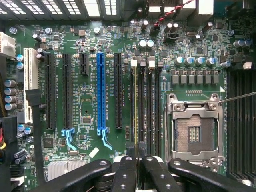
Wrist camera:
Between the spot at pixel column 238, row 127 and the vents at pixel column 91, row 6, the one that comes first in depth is the vents at pixel column 91, row 6.
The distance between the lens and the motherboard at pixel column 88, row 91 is 7.7 inches.
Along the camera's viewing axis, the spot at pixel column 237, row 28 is 8.1 inches out.
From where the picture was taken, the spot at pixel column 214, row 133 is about 8.0 inches away.
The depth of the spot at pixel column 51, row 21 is 7.6 inches.
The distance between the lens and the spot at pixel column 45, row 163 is 7.7 inches.
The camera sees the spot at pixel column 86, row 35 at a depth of 7.7 inches.
